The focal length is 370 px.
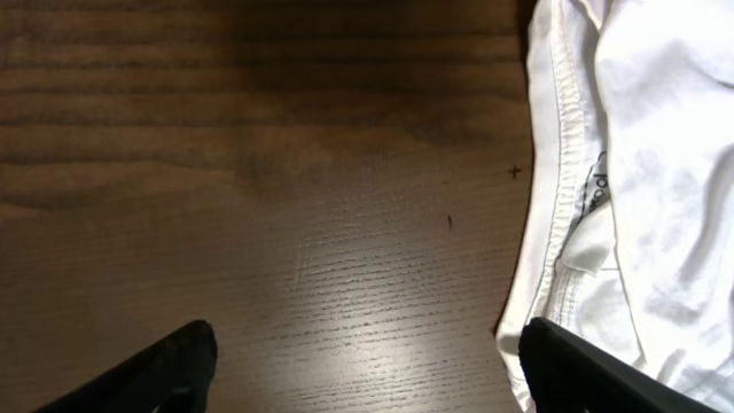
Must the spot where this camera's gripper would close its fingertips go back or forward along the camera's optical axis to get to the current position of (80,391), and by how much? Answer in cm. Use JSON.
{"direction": "back", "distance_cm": 3.6}

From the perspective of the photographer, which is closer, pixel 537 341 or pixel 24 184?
pixel 537 341

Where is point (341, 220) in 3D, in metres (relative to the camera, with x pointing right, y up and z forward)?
(-0.013, -0.006, 0.173)

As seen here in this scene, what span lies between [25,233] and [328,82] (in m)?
0.149

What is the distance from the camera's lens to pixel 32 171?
15.8 centimetres

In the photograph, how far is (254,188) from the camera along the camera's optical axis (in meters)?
0.167

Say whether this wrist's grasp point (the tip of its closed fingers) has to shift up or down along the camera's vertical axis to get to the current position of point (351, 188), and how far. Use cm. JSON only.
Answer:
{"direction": "up", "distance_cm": 4.2}

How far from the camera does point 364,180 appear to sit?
0.170m

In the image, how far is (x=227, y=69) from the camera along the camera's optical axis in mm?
157

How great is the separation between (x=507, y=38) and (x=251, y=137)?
0.121 metres

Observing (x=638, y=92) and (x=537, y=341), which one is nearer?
(x=537, y=341)

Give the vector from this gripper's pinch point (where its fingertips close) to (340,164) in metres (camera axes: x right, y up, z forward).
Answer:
(-0.012, 0.053, 0.073)

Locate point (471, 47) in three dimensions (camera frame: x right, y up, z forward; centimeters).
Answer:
(4.5, 7.0, 16.3)

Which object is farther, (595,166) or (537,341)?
(595,166)

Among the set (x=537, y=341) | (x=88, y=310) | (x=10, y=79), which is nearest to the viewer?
(x=537, y=341)

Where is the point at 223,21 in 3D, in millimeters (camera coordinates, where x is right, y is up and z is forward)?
(-61, 77, 153)

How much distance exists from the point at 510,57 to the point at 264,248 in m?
0.141

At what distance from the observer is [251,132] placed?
0.162 m

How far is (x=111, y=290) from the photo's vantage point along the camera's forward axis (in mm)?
170

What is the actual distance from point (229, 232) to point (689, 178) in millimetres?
219

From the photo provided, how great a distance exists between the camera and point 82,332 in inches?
6.80

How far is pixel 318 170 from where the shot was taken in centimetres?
16.8

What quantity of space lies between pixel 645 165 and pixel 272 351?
0.654ft

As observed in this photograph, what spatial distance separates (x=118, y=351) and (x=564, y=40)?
250 millimetres

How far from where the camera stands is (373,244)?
17.6cm

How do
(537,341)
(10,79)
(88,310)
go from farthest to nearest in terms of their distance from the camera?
(88,310) > (10,79) > (537,341)

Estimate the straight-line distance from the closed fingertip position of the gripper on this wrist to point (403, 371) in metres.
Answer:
0.109
